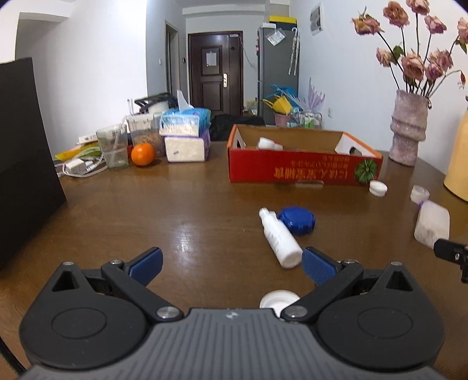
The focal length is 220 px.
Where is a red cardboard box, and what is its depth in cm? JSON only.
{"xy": [292, 171], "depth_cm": 41.0}
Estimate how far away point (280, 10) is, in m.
2.631
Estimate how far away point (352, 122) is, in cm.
138.9
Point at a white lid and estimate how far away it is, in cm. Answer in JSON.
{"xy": [278, 299], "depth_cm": 18.5}
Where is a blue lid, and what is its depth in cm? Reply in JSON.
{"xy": [297, 220], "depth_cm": 28.9}
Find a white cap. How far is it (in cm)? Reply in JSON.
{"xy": [378, 188], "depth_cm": 37.7}
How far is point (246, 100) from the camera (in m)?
4.437
